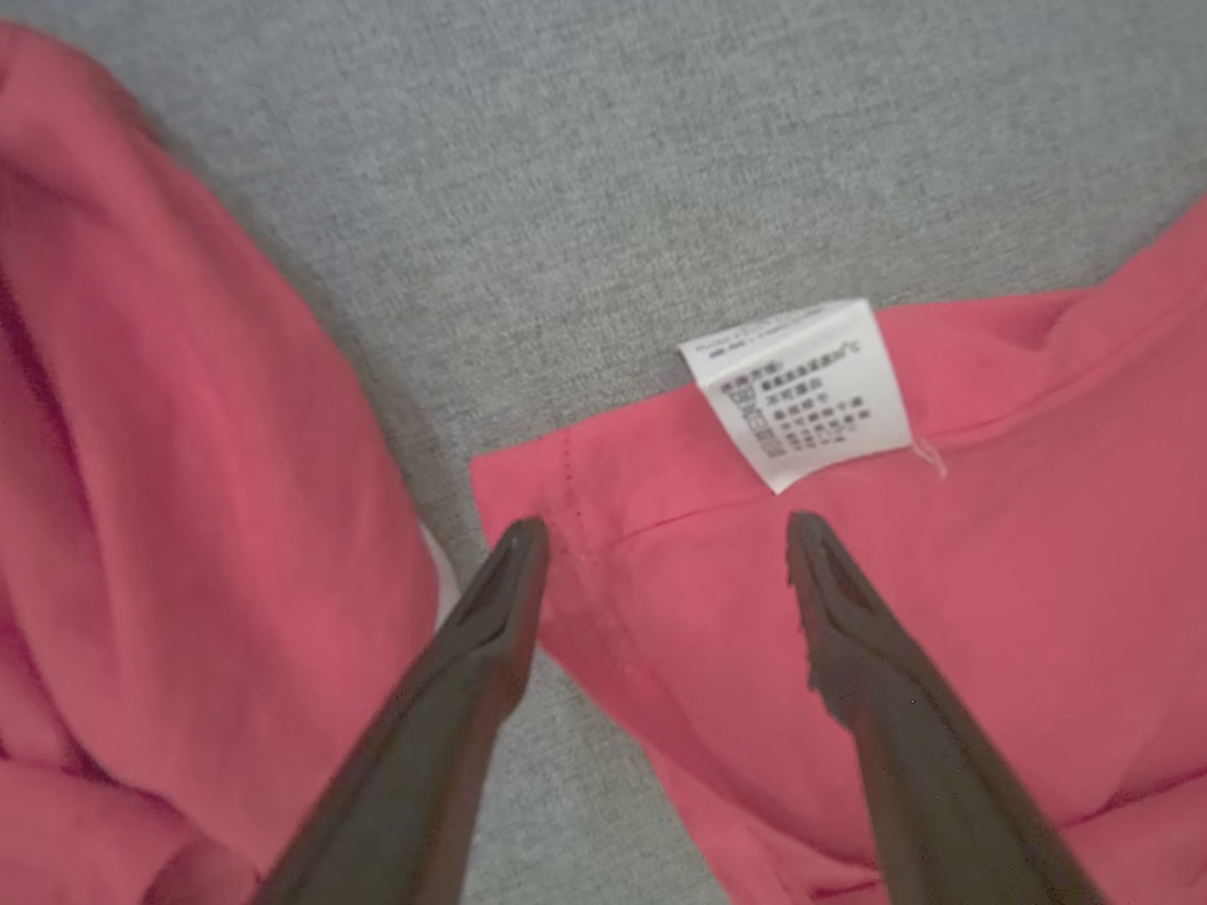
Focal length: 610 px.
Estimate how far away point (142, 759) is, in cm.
7.9
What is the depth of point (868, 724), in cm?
7.3
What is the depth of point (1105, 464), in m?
0.129
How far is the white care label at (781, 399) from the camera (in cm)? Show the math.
Physical span ~ 2.5 cm
Opposite edges: (721, 421), (889, 362)
Span in pixels = sqrt((889 - 721)**2 + (421 - 362)**2) = 178 px
Distance = focal length * physical span / span in pixels = 610 * 2.5 / 178 = 8.6 cm
